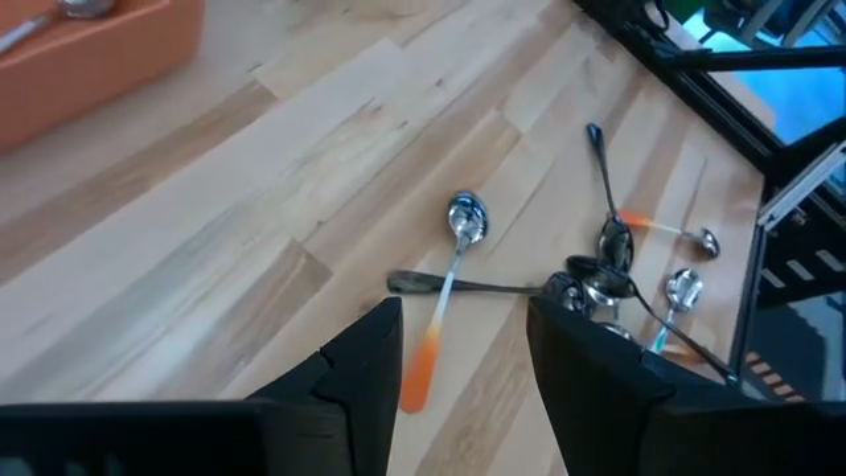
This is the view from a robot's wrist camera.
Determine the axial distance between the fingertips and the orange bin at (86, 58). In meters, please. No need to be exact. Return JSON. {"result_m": 0.17}
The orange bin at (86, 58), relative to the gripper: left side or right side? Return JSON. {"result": "left"}
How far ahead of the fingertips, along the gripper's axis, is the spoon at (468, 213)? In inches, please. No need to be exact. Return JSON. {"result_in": 11}
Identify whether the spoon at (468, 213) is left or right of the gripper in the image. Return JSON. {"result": "right"}
